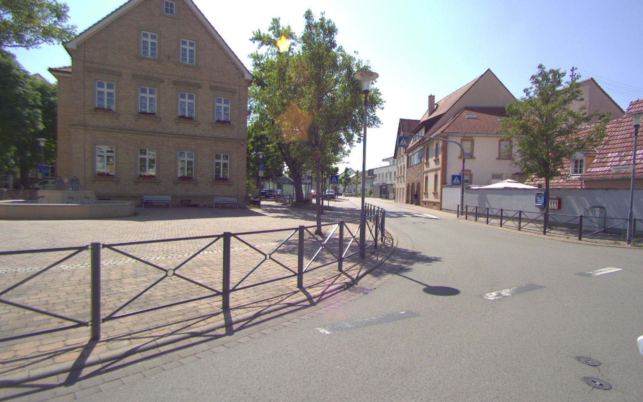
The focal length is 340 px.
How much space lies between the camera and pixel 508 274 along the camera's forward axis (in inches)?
266

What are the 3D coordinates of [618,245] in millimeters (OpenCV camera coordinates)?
(10478, 1498, 11838)

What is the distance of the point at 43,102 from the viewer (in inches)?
1592

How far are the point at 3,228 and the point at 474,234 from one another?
15.9 metres

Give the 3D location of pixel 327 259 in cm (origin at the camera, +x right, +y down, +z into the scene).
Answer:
(14, 132, 790)

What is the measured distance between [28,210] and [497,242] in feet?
59.2

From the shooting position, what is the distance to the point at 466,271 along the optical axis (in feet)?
23.7

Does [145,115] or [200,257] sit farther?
[145,115]

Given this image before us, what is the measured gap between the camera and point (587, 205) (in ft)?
52.0

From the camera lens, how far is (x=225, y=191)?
25996mm

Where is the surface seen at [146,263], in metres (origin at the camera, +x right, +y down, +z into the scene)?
(-3.53, 1.21, 6.86)

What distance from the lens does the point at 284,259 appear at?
7.75 metres

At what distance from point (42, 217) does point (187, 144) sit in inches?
484

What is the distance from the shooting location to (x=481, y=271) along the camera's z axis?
7029 millimetres

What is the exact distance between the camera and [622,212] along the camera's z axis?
1450cm

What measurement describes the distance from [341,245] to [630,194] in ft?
43.9

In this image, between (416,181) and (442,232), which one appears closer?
(442,232)

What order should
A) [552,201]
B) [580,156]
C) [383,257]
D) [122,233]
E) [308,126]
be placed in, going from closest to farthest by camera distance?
[383,257] < [122,233] < [308,126] < [552,201] < [580,156]

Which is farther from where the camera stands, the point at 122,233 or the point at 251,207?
the point at 251,207

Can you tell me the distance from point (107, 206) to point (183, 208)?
4.56m

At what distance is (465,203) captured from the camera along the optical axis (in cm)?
2230

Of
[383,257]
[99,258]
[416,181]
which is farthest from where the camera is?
[416,181]

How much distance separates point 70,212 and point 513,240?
17.6 m
